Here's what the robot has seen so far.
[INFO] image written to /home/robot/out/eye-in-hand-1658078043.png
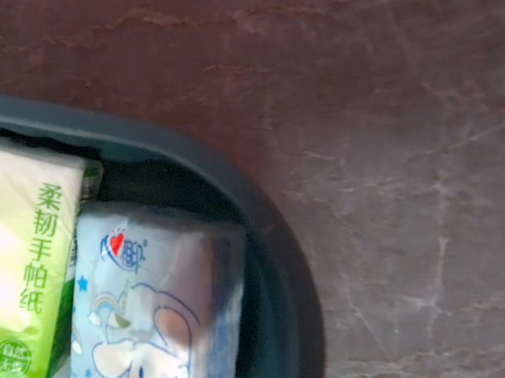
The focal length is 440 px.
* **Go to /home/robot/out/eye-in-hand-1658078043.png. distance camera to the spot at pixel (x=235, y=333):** 131 mm
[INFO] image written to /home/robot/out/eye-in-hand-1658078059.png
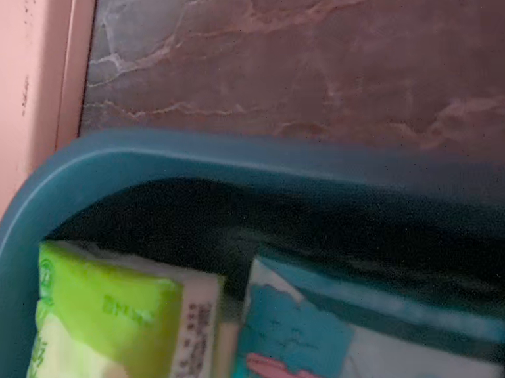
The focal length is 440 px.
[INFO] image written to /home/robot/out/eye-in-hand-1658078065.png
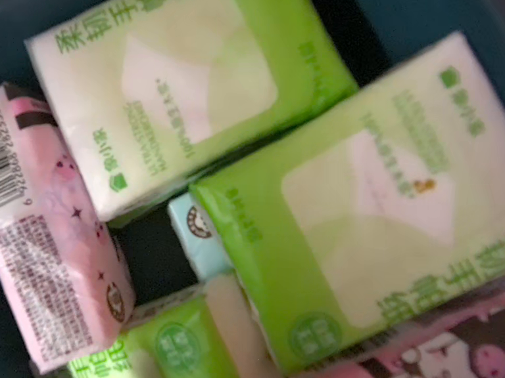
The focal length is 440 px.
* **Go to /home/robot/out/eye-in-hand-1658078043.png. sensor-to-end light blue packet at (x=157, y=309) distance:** 121 mm
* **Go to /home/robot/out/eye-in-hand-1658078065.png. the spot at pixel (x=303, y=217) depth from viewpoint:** 116 mm
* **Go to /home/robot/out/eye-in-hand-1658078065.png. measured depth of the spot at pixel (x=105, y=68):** 113 mm
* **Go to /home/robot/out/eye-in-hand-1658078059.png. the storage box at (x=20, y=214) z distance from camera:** 107 mm
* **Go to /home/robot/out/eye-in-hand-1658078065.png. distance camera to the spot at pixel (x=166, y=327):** 113 mm
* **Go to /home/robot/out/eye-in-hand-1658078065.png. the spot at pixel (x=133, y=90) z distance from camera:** 113 mm
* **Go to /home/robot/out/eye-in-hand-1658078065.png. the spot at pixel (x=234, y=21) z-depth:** 117 mm
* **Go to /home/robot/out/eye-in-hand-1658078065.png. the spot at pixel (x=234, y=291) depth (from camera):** 118 mm
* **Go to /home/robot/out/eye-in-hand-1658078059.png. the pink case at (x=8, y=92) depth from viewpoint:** 163 mm
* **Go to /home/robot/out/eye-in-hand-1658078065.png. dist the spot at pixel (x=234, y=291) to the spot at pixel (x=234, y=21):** 65 mm
